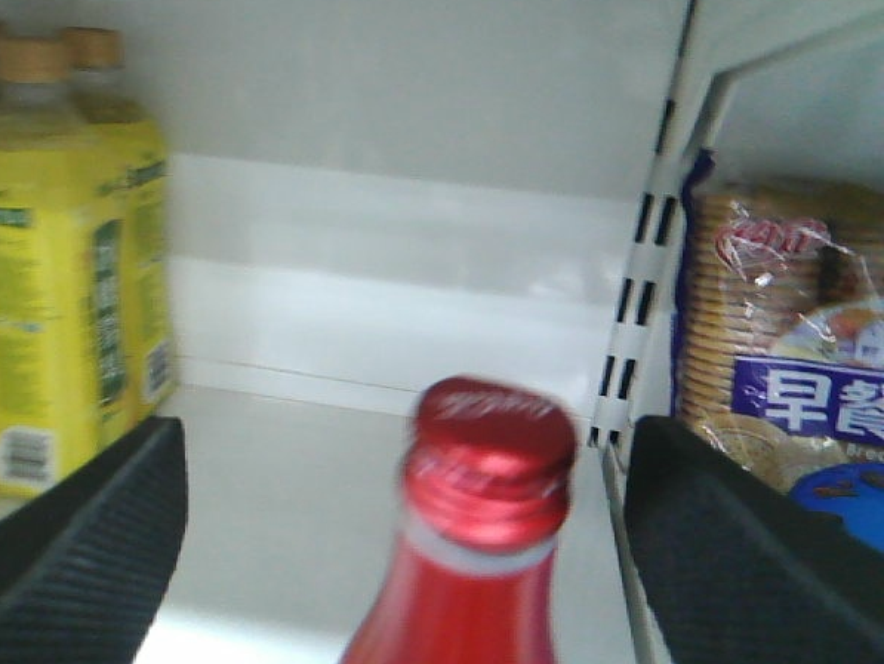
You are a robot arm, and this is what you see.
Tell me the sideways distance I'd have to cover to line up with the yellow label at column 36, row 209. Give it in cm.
left: 15.9 centimetres
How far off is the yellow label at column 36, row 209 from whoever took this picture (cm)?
31.5 centimetres
